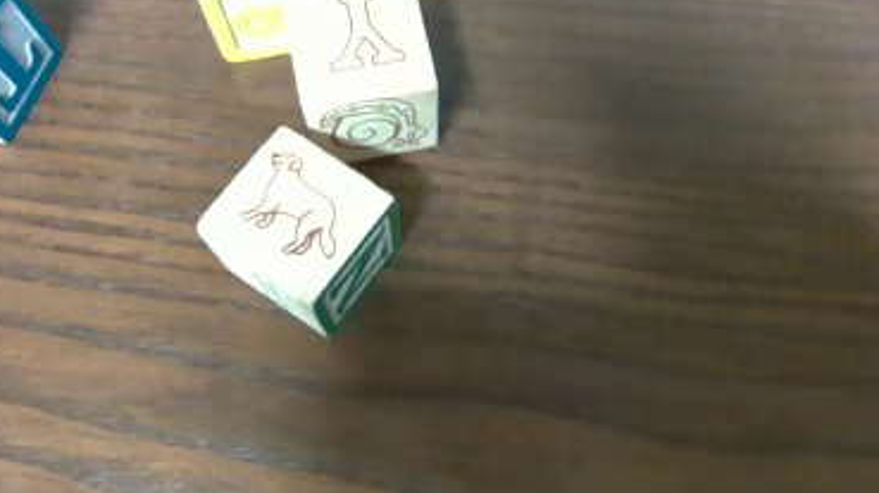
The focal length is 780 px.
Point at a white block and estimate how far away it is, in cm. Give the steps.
Location: (365, 70)
Edges: (299, 83), (433, 59)
Apparent size = sqrt((433 - 299)^2 + (83 - 59)^2) = 136 px
Physical size: about 2.9 cm
Distance = focal length * physical size / apparent size = 780 * 2.9 / 136 = 16.6 cm
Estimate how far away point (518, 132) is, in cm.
20.0
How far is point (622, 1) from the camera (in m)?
0.212
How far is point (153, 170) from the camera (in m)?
0.192
